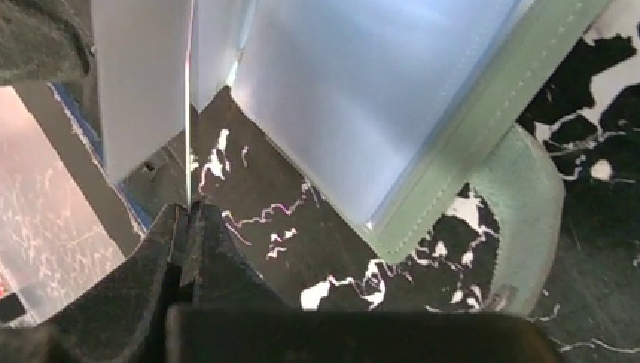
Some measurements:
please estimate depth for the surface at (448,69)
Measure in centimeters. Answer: 14.8 centimeters
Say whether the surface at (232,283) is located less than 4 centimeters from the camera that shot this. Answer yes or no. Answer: no
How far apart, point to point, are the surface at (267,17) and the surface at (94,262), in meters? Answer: 0.296 meters
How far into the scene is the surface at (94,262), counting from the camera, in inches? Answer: 16.7 inches
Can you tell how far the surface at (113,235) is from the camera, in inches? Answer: 14.4 inches
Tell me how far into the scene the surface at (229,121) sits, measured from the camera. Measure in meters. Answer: 0.234 meters
